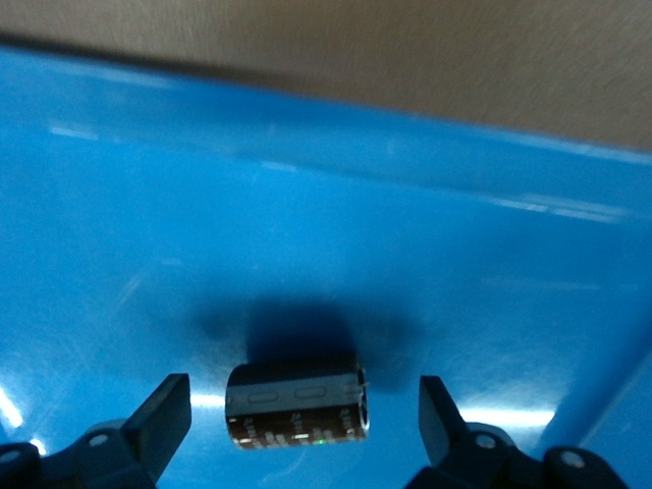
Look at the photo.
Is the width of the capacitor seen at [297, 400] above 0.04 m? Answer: no
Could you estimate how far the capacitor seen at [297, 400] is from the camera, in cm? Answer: 13.4 cm
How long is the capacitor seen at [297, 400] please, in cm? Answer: 4.9 cm
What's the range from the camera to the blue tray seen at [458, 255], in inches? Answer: 5.1 in
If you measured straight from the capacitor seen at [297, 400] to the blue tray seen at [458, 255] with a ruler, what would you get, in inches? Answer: 2.9 in
